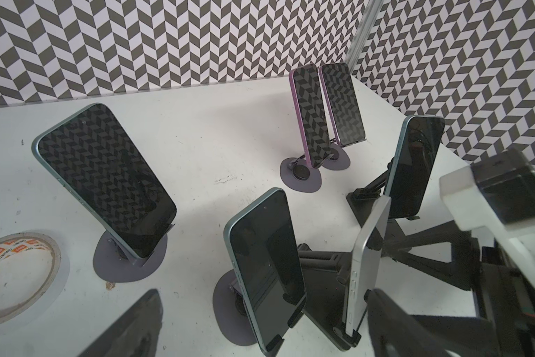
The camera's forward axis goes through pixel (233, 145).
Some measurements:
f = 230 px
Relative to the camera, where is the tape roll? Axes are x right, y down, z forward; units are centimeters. -27.7, 11.4, 26.0
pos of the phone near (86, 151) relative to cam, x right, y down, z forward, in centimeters -15.2, -1.2, 20.4
